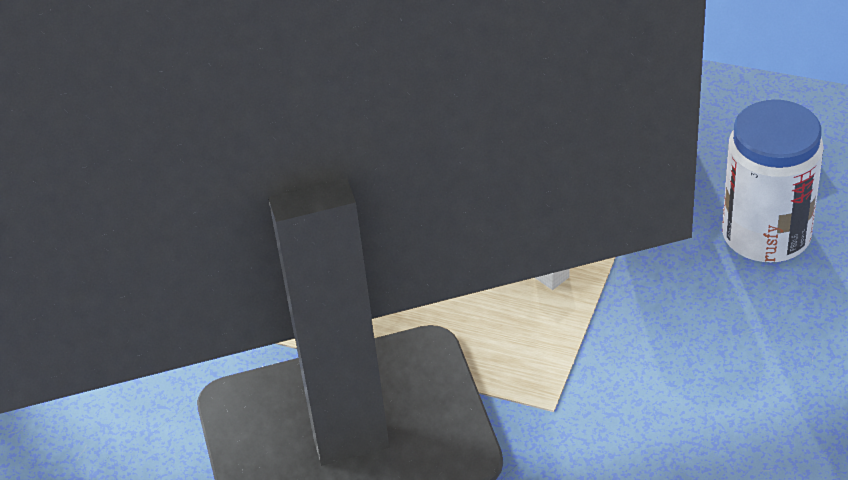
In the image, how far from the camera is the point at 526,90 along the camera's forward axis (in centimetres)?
116.0

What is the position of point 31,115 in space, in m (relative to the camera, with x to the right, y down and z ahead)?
(-0.242, -0.077, 1.062)

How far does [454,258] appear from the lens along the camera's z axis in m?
1.255

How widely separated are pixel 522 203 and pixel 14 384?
384mm

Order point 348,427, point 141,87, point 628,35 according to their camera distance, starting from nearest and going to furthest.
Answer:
point 141,87, point 628,35, point 348,427

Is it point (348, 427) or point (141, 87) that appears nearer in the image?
point (141, 87)

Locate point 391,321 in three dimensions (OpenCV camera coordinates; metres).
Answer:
(-0.027, 0.069, 1.450)

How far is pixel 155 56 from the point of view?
1057mm

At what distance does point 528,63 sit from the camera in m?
1.144

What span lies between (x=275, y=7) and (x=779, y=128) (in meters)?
0.515

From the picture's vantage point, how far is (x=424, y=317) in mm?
1451

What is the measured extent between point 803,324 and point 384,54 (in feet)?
1.636

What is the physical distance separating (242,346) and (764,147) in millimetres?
453

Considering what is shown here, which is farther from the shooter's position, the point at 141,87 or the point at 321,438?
the point at 321,438

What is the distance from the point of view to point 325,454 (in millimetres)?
1329

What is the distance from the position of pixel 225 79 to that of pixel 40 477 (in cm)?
44.1

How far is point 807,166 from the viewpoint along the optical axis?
139.3 cm

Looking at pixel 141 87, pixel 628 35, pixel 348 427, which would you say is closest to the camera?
pixel 141 87

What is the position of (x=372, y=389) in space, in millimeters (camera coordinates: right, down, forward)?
(-39, 112, 1291)

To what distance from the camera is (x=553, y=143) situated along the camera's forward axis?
1.202 m

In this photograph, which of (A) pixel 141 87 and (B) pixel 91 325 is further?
(B) pixel 91 325

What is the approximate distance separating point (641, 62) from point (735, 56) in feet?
5.823

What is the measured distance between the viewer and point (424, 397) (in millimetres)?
1378
